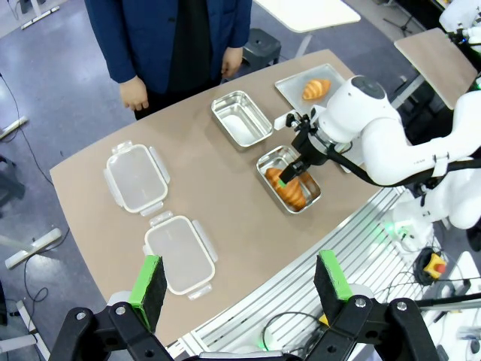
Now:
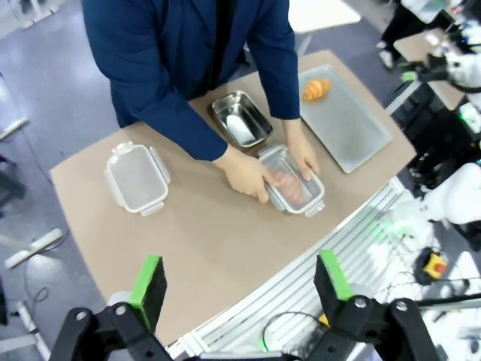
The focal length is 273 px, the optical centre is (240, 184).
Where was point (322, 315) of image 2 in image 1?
[323, 315]
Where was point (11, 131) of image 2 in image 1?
[10, 131]
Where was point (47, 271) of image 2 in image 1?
[47, 271]
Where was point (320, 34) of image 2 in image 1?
[320, 33]
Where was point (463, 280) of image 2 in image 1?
[463, 280]
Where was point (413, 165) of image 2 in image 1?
hidden
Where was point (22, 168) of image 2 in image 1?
[21, 168]
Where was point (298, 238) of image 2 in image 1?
[298, 238]
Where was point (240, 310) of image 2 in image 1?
[240, 310]
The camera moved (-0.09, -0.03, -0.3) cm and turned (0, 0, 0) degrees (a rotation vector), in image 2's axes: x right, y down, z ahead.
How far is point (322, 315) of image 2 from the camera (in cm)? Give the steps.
Match in image 1: (323, 315)
Lens distortion: too large to triangulate
Depth: about 80.6 cm
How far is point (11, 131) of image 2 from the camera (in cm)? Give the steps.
Match in image 1: (10, 131)
Lens distortion: too large to triangulate
Depth: about 154.5 cm
